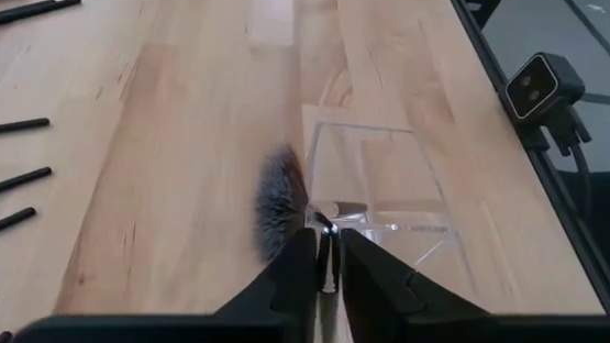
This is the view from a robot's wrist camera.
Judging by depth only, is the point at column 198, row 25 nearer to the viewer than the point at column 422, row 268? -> no
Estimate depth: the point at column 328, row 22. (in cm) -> 38.9
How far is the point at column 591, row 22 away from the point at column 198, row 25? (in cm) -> 317.4
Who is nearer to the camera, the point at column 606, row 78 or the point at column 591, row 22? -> point at column 606, row 78
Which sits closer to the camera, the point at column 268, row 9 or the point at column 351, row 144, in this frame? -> point at column 351, row 144
